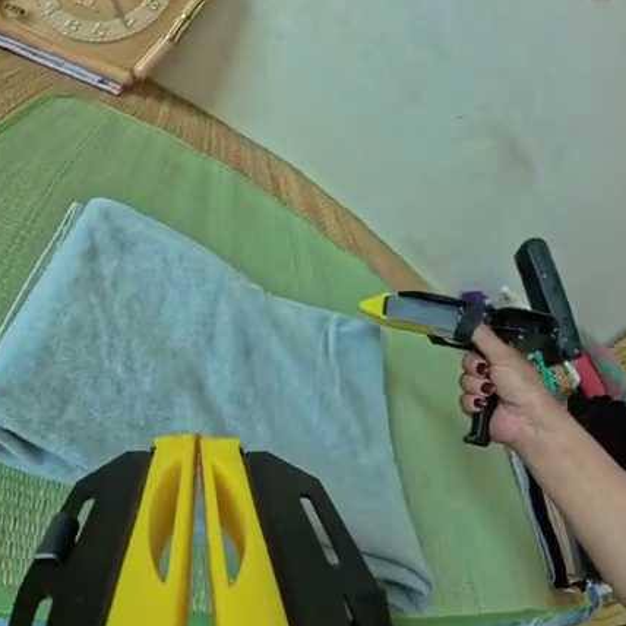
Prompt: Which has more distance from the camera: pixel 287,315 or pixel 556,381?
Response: Pixel 556,381.

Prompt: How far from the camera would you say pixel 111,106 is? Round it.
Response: 27 inches.

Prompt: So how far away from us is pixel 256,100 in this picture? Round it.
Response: 39 inches.

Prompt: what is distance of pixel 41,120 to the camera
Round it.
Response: 19 inches.

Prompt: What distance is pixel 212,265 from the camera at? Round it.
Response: 18 inches.

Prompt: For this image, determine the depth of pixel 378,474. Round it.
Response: 19 inches.

